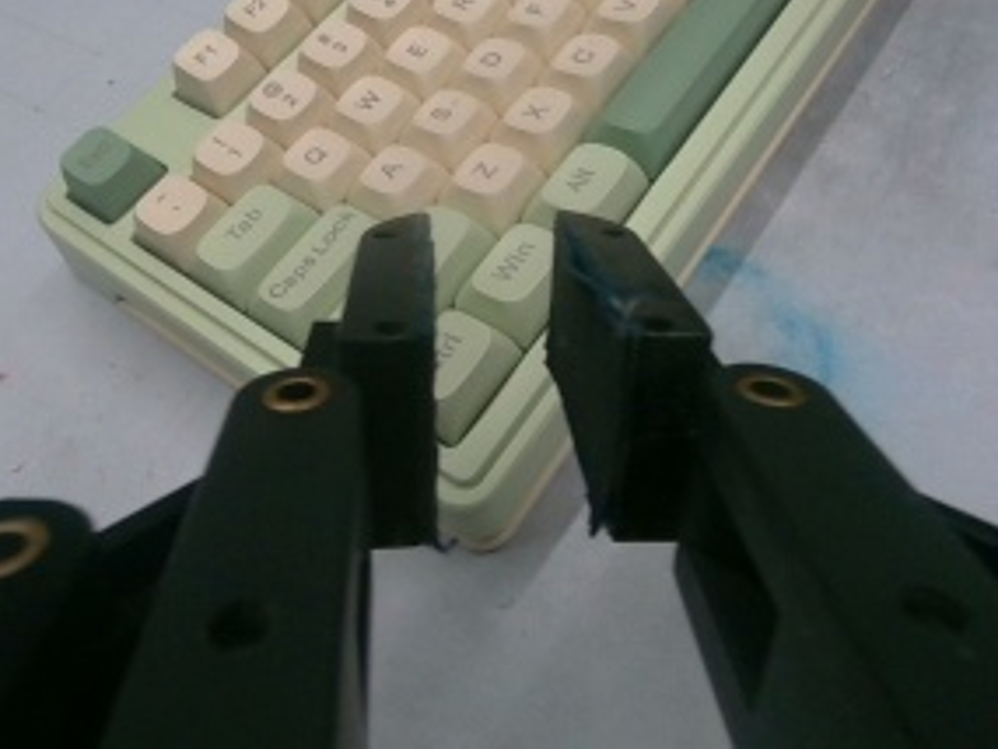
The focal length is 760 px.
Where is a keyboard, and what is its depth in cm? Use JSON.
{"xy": [484, 68], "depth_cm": 17.5}
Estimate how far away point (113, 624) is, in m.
0.064
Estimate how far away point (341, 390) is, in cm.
7.8
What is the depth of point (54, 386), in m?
0.195
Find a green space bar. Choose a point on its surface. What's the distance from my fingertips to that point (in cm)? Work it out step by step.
Where the fingertips would meet: at (486, 296), depth ≈ 10.8 cm
Green space bar: at (646, 124), depth ≈ 15.7 cm
Ahead = object depth − fingertip depth = 15.7 − 10.8 = 4.9 cm
Right of the fingertips ≈ 3.5 cm
Down from the fingertips ≈ -3.8 cm
Straight-line distance = √(ahead² + right² + down²) = √(4.9² + 3.5² + (-3.8)²) = 7.1 cm
